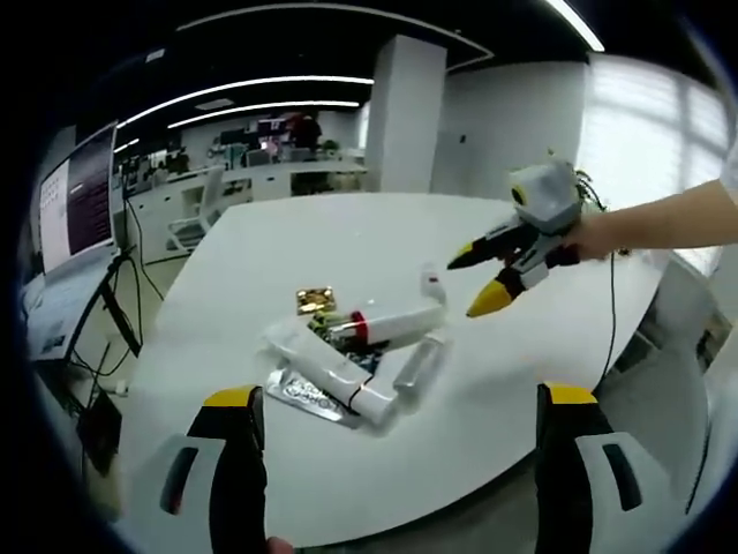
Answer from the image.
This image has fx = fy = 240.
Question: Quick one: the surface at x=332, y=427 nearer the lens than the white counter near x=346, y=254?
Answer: Yes

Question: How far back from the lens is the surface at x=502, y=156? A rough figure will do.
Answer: 2.40 m

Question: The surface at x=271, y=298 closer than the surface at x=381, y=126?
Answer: Yes

